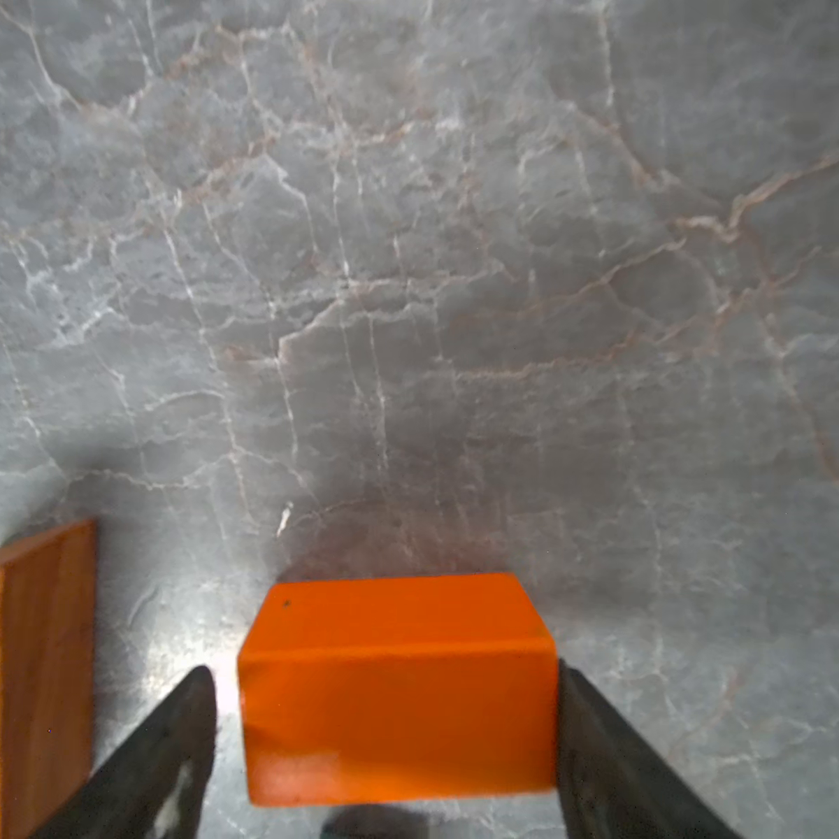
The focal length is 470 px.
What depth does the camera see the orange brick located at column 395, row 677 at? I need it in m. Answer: 0.084
